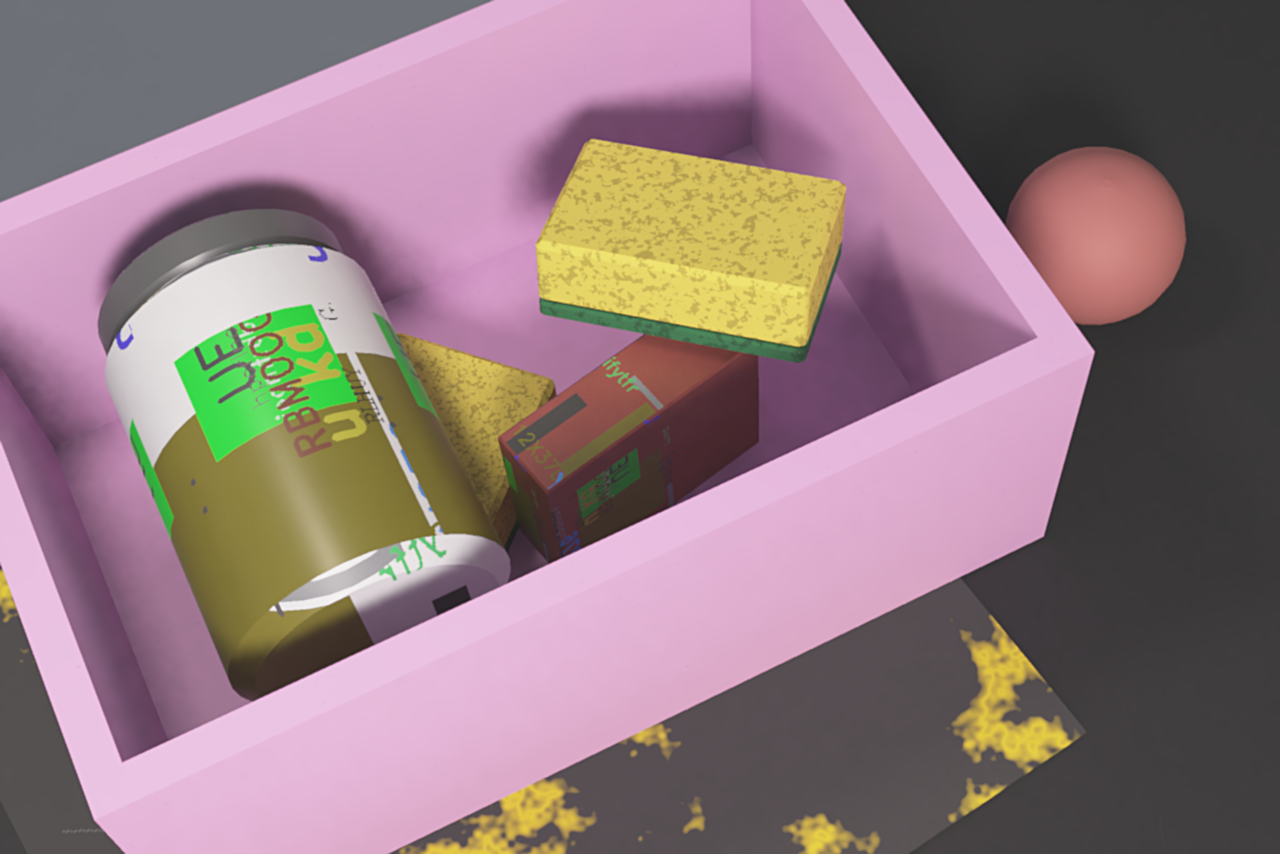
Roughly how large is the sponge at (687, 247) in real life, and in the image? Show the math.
Actual size ≈ 9.1 cm
Endpoints: (546, 221), (833, 274)
Apparent size = √((833 − 546)² + (274 − 221)²) = 292 px
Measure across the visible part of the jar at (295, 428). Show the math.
Actual size ≈ 8.5 cm
Endpoints: (152, 495), (415, 373)
Apparent size = √((415 − 152)² + (495 − 373)²) = 290 px
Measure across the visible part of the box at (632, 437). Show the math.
Actual size ≈ 9.5 cm
Endpoints: (517, 518), (751, 354)
Apparent size = √((751 − 517)² + (518 − 354)²) = 286 px
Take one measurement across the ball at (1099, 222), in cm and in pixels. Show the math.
Actual size ≈ 5.9 cm
Endpoints: (1053, 158), (1155, 300)
Apparent size = √((1155 − 1053)² + (300 − 158)²) = 175 px
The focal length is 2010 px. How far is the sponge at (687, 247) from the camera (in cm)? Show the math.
Depth = focal length × actual size / apparent size = 2010 × 9.1 / 292 = 62.6 cm
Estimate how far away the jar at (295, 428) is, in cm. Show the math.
Depth = focal length × actual size / apparent size = 2010 × 8.5 / 290 = 58.9 cm
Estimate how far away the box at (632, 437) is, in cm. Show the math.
Depth = focal length × actual size / apparent size = 2010 × 9.5 / 286 = 66.8 cm
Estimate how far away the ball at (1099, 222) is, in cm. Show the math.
Depth = focal length × actual size / apparent size = 2010 × 5.9 / 175 = 67.8 cm
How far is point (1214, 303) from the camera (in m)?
0.716
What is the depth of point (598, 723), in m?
0.627
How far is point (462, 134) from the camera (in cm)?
67.3
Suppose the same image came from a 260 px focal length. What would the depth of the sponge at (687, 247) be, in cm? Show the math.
Depth = focal length × actual size / apparent size = 260 × 9.1 / 292 = 8.1 cm
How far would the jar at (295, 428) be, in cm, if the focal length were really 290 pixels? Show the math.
Depth = focal length × actual size / apparent size = 290 × 8.5 / 290 = 8.5 cm
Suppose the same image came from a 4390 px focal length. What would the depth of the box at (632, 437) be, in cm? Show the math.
Depth = focal length × actual size / apparent size = 4390 × 9.5 / 286 = 145.8 cm
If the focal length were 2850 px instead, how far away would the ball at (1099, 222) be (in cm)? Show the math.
Depth = focal length × actual size / apparent size = 2850 × 5.9 / 175 = 96.1 cm
